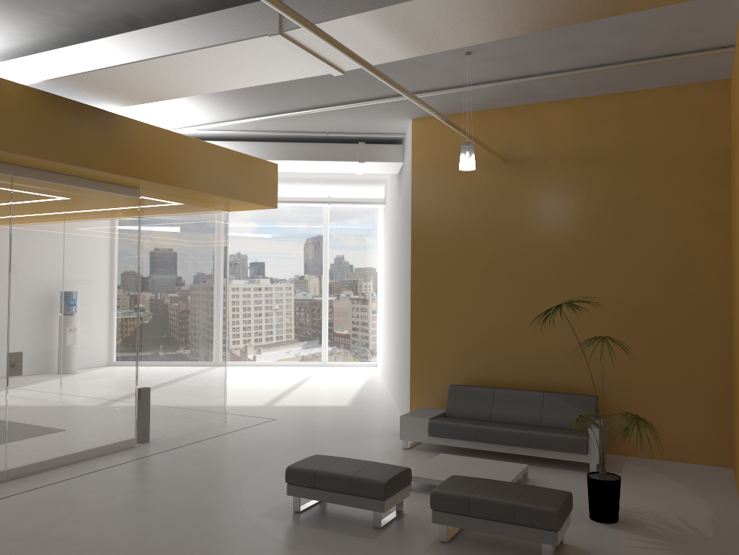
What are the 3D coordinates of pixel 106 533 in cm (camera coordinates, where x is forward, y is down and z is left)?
(521, 208, 214)

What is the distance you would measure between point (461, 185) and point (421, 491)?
14.1 ft

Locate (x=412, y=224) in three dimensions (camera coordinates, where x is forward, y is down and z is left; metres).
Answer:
(9.24, -0.77, -0.62)

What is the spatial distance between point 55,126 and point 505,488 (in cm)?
559

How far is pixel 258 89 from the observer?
7.99 metres

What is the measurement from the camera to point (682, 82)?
7582 mm

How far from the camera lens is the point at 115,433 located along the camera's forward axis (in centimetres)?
786

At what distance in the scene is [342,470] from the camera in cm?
561

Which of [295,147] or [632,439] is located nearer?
[632,439]

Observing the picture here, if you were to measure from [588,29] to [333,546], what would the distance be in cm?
517

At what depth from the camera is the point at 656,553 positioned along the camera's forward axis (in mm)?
4901

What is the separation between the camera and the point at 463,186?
890cm

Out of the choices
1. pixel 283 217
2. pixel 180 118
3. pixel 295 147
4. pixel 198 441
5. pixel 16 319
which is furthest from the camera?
pixel 283 217

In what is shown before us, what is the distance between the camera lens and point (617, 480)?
5.53 meters

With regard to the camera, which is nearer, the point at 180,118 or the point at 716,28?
the point at 716,28

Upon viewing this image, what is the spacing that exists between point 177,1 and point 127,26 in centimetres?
83

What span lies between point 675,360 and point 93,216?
23.4 feet

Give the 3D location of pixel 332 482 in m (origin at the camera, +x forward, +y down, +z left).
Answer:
(5.51, 1.76, 0.32)

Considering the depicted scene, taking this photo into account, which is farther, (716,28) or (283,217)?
(283,217)

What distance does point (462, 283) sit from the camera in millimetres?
8874

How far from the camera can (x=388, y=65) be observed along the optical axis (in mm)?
7114

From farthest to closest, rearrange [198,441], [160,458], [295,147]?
1. [295,147]
2. [198,441]
3. [160,458]

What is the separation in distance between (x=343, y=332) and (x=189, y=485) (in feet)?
35.5
